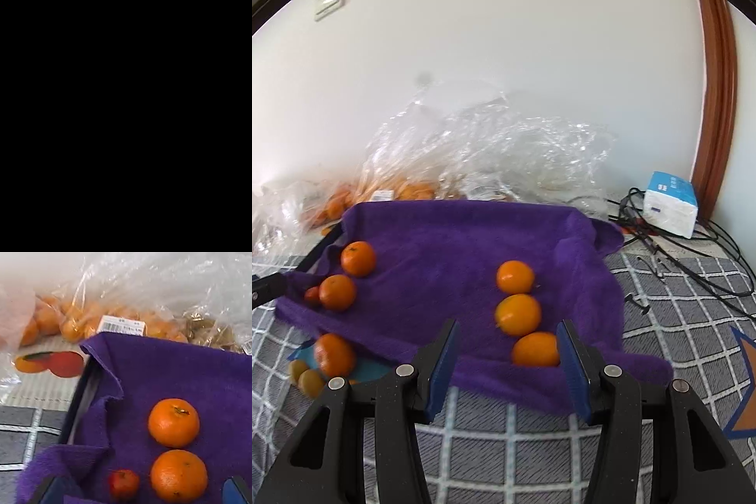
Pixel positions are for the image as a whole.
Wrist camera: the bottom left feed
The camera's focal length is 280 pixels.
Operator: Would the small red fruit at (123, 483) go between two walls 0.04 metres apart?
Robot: yes
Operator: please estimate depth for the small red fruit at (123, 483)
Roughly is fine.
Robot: about 18 centimetres
